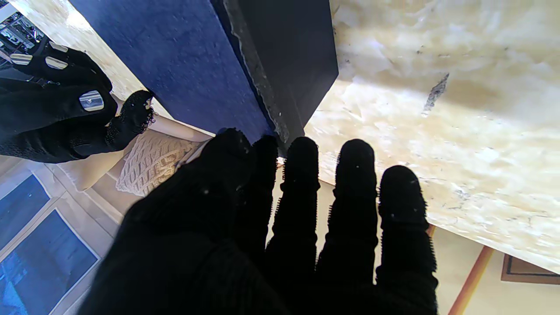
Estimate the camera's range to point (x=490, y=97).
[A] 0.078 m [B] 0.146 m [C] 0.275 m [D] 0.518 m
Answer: [B]
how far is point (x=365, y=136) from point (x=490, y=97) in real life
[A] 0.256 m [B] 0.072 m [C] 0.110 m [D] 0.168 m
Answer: [C]
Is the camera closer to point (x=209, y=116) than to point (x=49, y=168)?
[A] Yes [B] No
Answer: [A]
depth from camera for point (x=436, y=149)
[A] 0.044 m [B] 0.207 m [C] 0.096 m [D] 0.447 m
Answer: [B]
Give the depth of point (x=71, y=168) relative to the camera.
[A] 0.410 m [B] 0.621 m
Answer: [B]
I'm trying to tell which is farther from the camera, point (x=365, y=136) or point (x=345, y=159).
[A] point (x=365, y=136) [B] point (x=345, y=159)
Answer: [A]
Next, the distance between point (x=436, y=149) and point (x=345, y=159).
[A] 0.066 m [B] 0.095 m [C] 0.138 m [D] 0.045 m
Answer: [C]
